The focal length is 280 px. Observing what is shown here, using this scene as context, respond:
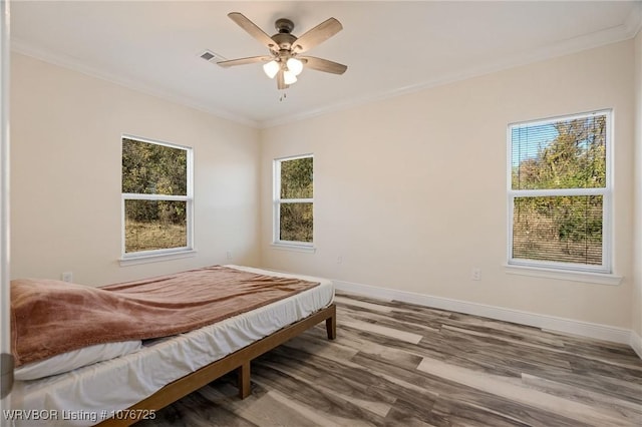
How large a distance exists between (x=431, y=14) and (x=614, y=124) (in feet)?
6.25

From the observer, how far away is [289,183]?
4891 millimetres

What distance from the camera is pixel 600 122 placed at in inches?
104

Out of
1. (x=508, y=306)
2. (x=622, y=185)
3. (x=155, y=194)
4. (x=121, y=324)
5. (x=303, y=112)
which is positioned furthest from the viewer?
(x=303, y=112)

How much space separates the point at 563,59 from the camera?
2.71 metres

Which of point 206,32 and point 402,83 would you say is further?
point 402,83

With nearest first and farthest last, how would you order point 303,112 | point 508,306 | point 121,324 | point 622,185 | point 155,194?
point 121,324 < point 622,185 < point 508,306 < point 155,194 < point 303,112

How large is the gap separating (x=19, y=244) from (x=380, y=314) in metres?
3.61

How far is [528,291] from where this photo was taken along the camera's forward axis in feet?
9.53

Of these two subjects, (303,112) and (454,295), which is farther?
(303,112)

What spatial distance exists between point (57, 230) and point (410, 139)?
13.1 ft

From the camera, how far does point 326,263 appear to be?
14.4 feet

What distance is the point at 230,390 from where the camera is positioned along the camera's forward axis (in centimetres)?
189

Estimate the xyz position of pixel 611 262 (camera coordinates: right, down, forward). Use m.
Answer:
(2.62, 0.44, 2.57)

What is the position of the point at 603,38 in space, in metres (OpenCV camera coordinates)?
(2.49, -1.54, 2.51)

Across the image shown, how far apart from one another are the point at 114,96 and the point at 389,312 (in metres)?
4.00

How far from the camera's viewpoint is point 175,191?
13.0 ft

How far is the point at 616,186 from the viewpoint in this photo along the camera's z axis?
98.9 inches

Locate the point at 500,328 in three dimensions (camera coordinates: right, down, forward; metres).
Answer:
(1.78, 1.14, 2.83)

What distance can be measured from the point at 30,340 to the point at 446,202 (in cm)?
351

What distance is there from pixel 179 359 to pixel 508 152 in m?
3.42

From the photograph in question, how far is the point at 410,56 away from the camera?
9.47 ft

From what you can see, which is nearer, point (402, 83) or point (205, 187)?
point (402, 83)
